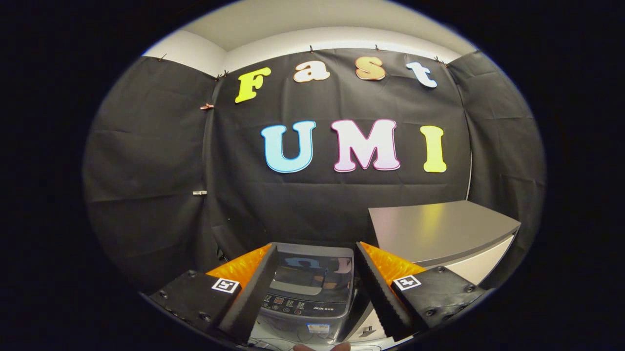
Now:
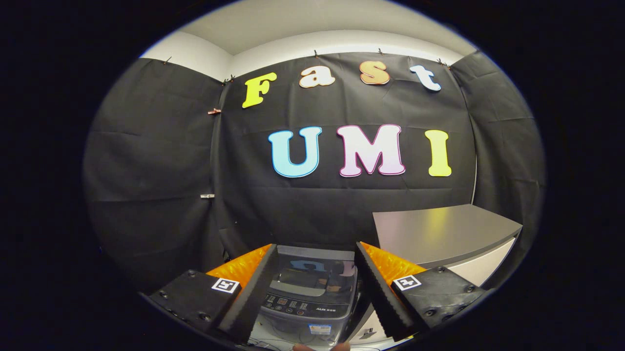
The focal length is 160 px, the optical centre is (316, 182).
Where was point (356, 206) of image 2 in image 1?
[351, 202]
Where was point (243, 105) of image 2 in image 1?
[236, 100]
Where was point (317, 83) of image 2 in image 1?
[312, 78]
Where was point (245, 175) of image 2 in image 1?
[238, 171]
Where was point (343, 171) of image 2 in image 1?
[337, 166]
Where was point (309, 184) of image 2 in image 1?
[303, 179]
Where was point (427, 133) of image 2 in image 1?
[422, 129]
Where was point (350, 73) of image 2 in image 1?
[345, 68]
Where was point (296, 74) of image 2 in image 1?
[290, 69]
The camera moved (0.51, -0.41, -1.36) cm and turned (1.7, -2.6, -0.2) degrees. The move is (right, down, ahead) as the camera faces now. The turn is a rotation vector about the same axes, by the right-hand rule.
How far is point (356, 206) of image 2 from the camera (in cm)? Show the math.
In image 1: (351, 202)
Lens distortion: small
With the camera's turn undone = (351, 202) rotated by (-1.7, 2.6, 0.2) degrees = (359, 207)
Parallax in x = 359 - 356 = 3 px, too small to triangulate
Depth ~ 81.3 cm
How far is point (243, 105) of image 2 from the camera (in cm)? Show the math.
In image 1: (236, 100)
Lens distortion: too large to triangulate
Depth ~ 94.0 cm
